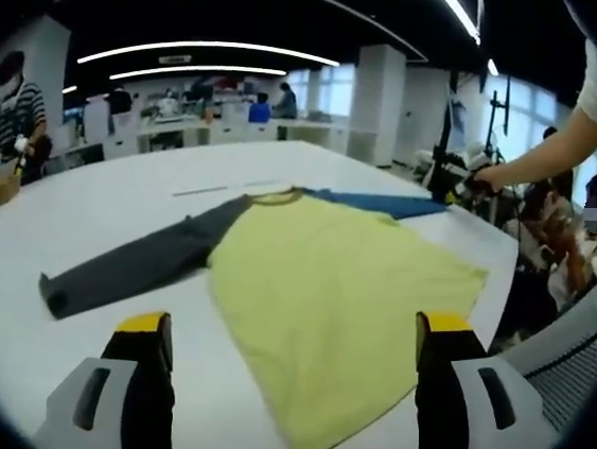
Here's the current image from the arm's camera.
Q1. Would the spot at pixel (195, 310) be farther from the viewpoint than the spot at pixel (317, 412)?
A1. yes

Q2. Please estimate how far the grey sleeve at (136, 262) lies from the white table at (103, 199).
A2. 13.2 inches

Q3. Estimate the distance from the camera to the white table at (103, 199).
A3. 16.0 inches

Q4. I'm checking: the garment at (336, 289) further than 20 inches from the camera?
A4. no

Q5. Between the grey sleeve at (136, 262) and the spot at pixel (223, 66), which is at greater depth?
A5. the spot at pixel (223, 66)

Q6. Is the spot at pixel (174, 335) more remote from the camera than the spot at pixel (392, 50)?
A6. no

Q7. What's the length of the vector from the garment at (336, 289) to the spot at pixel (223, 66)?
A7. 237.6 inches

